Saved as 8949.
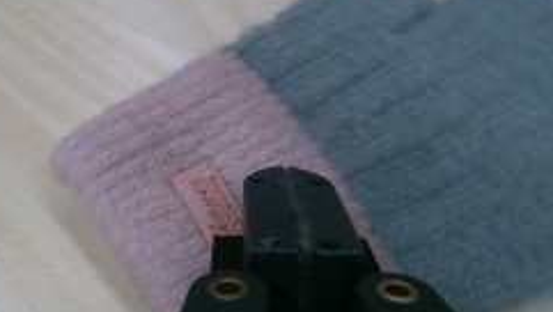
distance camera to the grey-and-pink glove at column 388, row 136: 5 in
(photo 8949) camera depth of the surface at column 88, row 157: 4 in
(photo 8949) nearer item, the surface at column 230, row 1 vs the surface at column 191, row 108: the surface at column 191, row 108
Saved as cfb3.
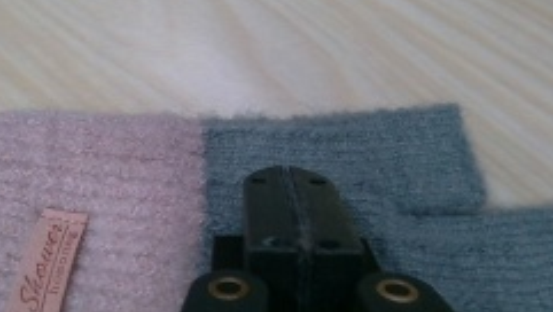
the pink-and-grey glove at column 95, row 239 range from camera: 4 in
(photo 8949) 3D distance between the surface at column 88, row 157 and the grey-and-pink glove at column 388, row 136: 3 in
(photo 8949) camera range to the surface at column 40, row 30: 6 in
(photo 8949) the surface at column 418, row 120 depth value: 5 in
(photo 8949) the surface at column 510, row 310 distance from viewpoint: 4 in
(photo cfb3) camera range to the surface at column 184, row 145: 4 in
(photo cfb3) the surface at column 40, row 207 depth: 4 in
